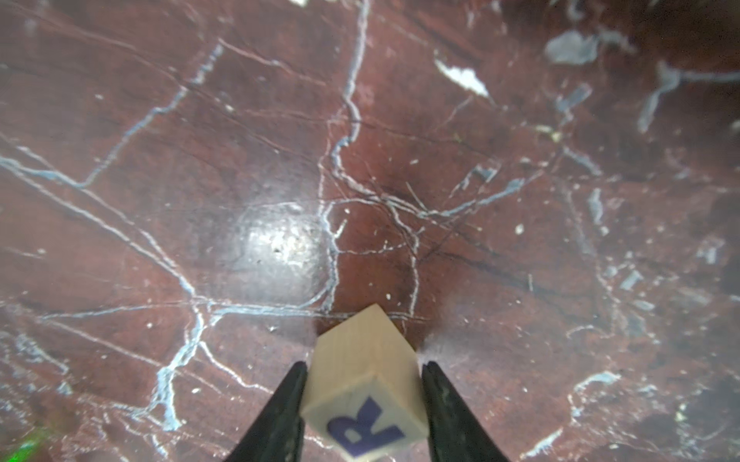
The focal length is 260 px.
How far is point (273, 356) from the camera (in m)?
0.110
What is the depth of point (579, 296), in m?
0.093
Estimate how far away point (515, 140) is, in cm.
7.6
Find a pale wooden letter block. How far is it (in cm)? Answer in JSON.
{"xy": [363, 398], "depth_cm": 7.4}
